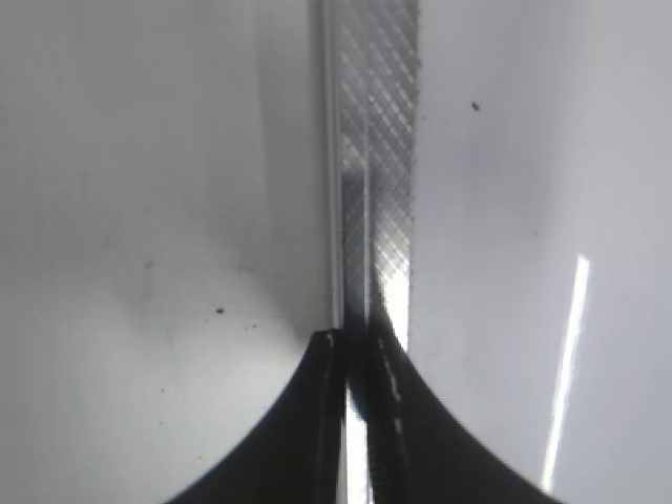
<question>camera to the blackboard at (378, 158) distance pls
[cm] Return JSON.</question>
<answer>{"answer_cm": 10}</answer>
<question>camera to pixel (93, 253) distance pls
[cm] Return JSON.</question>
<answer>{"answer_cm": 10}</answer>
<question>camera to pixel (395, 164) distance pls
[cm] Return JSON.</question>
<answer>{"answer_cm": 10}</answer>
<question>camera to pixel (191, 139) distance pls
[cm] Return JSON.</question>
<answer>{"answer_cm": 10}</answer>
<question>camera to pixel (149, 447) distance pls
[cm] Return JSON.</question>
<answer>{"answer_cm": 12}</answer>
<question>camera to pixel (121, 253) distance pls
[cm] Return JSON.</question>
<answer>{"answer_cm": 11}</answer>
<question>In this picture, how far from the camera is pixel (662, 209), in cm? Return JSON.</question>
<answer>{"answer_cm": 12}</answer>
